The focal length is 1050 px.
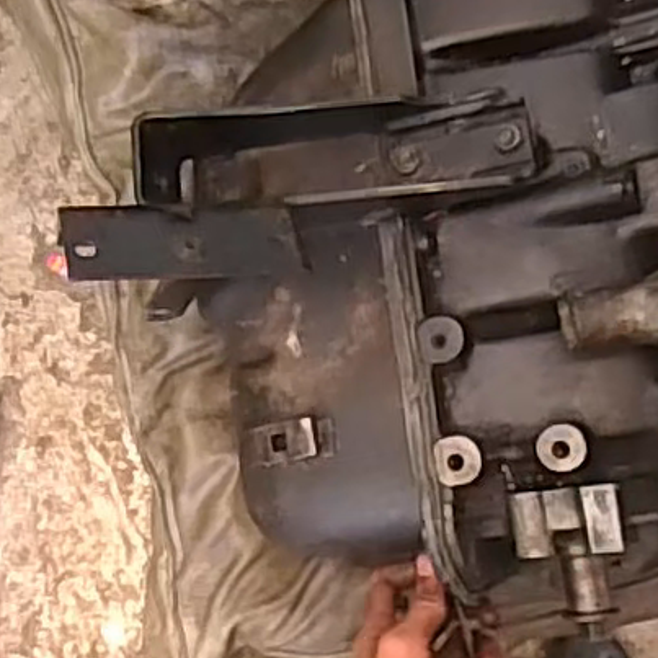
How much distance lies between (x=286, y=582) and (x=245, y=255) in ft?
0.904

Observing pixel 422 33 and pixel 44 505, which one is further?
pixel 44 505

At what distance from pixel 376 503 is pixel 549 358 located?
117 millimetres

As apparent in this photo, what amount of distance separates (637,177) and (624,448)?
133mm

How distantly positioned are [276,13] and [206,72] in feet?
0.200

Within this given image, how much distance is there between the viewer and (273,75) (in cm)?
61.7

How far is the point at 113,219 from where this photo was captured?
1.480 ft

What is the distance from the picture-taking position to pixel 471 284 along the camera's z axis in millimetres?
545

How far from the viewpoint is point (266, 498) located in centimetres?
59.5

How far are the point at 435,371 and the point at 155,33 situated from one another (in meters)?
0.317

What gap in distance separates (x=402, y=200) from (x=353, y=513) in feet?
0.544

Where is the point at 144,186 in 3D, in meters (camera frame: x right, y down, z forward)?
(-0.088, -0.067, 0.492)

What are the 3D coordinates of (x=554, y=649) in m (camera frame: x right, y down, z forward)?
(0.248, 0.355, 1.195)

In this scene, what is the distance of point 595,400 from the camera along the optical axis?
521 mm

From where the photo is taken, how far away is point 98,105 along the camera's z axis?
703 millimetres

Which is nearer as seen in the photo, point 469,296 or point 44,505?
point 469,296

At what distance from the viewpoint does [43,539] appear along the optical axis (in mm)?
1218

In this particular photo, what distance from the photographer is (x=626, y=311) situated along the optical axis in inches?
19.14

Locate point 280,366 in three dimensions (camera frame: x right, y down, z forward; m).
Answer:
(-0.028, 0.021, 0.586)

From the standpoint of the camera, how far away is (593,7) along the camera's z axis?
0.567 metres
